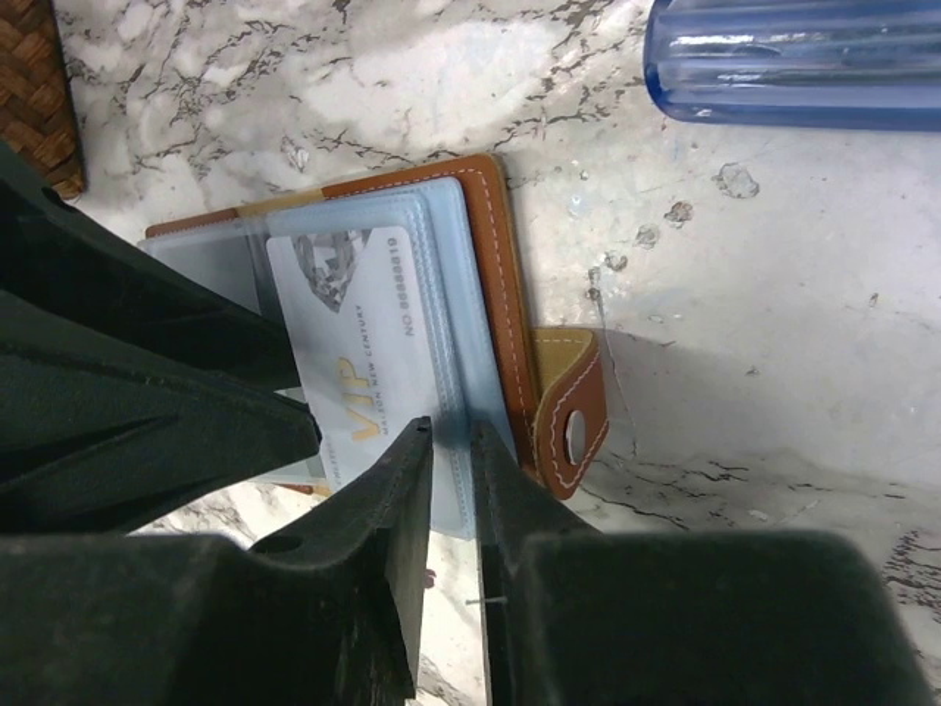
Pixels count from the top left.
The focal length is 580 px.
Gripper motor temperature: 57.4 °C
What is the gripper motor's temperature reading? The gripper motor's temperature reads 57.4 °C.
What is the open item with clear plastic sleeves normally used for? It is normally used for storing and carrying cards.
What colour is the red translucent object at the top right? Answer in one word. Blue
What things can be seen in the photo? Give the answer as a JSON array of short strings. ["card holder", "card", "blue translucent object", "woven brown object", "marbled surface", "black gripper fingers"]
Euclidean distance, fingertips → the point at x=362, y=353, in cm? 3.4 centimeters.
